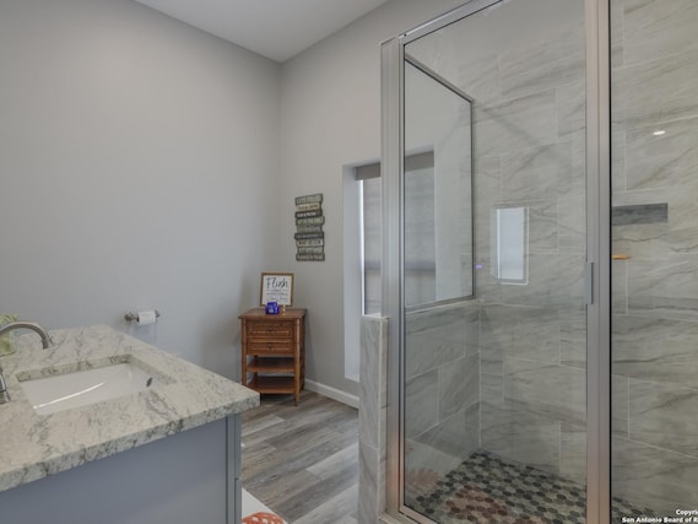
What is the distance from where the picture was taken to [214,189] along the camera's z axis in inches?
122

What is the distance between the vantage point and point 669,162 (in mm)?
1772

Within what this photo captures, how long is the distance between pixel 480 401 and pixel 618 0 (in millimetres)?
1891

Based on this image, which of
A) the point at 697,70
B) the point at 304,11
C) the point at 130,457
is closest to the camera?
the point at 130,457

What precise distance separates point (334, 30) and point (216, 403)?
9.92 ft

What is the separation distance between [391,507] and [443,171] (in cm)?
164

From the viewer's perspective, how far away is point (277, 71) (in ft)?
11.7

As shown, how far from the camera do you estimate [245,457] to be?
2256 mm

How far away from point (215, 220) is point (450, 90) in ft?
6.57

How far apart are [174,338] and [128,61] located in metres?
1.98

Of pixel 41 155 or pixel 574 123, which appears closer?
pixel 574 123

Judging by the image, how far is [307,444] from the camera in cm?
242

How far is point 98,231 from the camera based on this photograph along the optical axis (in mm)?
2506

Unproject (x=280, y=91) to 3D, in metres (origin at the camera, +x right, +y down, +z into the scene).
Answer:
(-0.64, -1.58, 3.57)

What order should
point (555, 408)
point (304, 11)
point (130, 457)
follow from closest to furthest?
point (130, 457)
point (555, 408)
point (304, 11)

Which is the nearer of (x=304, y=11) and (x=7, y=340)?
(x=7, y=340)

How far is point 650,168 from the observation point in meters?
1.80

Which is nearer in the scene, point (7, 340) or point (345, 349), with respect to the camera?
point (7, 340)

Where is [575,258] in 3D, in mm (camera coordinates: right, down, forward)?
(1085, -18, 1899)

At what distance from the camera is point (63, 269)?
7.76 ft

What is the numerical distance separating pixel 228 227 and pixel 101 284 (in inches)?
40.8

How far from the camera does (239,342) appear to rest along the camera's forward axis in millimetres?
3305

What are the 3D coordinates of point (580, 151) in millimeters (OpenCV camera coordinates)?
(971, -464, 1664)
